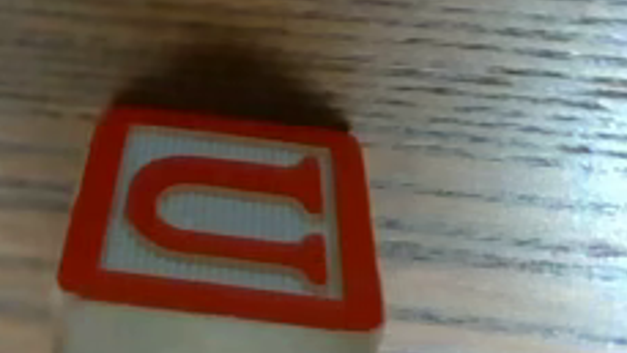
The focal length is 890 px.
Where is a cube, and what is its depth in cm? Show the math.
Pixel: (223, 294)
Opposite edges: (61, 296), (380, 332)
Span in pixels = sqrt((380 - 61)**2 + (332 - 296)**2) = 321 px
True span ~ 2.9 cm
Distance from the camera = focal length * true span / span in pixels = 890 * 2.9 / 321 = 8.0 cm
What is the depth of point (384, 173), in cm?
10.6
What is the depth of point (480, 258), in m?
0.113
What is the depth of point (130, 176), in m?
0.091
